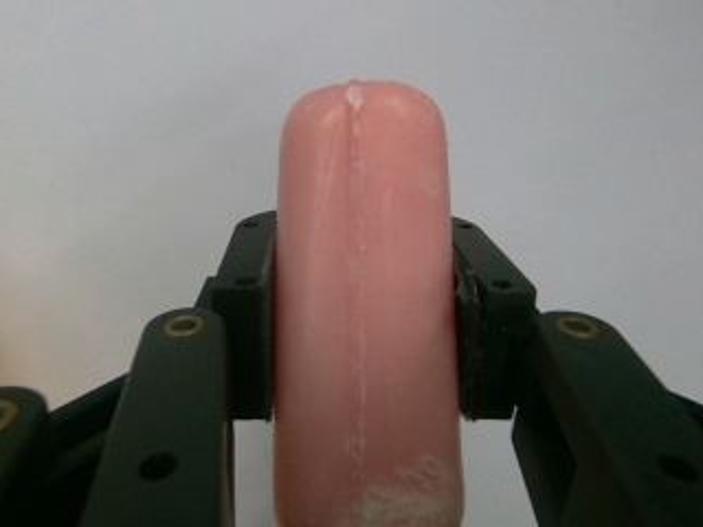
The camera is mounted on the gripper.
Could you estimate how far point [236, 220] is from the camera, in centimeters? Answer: about 20.0 cm
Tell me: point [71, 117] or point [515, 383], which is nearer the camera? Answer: point [515, 383]
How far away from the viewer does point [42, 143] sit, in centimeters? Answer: about 20.4 cm
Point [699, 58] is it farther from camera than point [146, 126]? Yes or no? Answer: yes
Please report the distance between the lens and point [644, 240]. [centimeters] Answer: about 21.5 cm
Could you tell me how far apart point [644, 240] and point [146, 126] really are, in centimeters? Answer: about 22.7 cm
